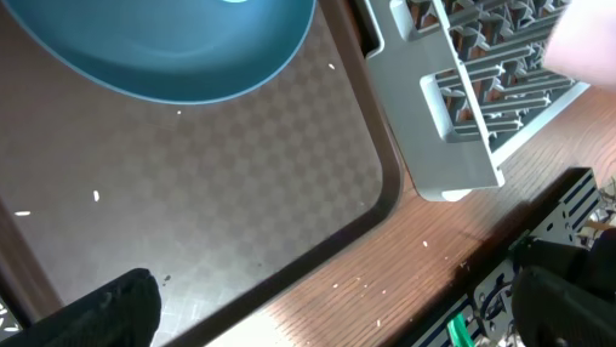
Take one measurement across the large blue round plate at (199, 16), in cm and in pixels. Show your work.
True size: about 17.8 cm
Endpoints: (16, 16), (311, 16)
Size in pixels = 311 - 16 = 295 px
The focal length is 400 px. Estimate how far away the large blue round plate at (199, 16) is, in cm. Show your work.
Depth = focal length * true size / size in pixels = 400 * 17.8 / 295 = 24.1 cm
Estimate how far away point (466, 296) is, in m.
0.420
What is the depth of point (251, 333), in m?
0.316
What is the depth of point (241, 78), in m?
0.282
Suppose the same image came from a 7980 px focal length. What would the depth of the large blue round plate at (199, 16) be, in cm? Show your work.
Depth = focal length * true size / size in pixels = 7980 * 17.8 / 295 = 481.5 cm
